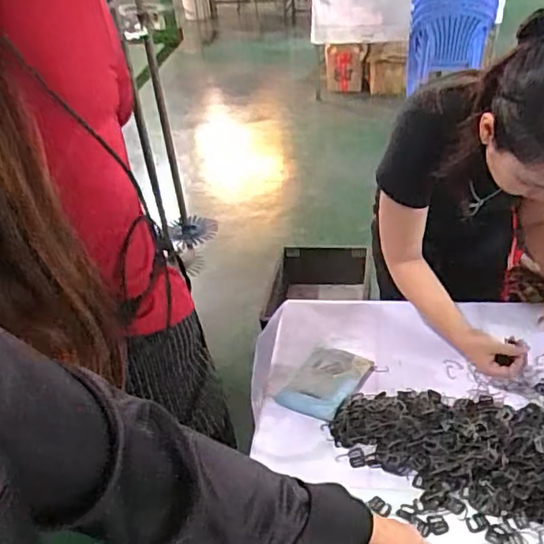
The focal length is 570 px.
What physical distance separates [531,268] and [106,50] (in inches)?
42.74

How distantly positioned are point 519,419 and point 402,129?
523 millimetres

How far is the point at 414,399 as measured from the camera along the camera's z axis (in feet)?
3.134

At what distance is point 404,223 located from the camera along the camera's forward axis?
3.487 feet

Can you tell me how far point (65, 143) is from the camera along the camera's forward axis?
0.706m

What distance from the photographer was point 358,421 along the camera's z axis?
933 mm

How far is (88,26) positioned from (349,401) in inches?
25.66

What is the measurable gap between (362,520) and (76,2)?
648 millimetres

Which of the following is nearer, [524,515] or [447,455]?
[524,515]

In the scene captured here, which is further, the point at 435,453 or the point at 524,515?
the point at 435,453

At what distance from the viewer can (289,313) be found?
1.282m

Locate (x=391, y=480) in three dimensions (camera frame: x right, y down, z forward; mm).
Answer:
(189, 329, 841)

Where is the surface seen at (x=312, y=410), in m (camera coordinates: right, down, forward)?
(0.074, 0.247, 0.975)

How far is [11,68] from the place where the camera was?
65.7 centimetres

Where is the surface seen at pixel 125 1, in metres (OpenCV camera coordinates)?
(-0.371, -0.685, 1.727)

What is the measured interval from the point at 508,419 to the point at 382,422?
215 millimetres

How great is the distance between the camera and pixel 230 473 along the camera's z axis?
1.324 ft

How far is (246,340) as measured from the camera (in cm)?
241.9

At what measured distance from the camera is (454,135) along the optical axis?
34.99 inches

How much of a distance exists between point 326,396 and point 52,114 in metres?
0.586
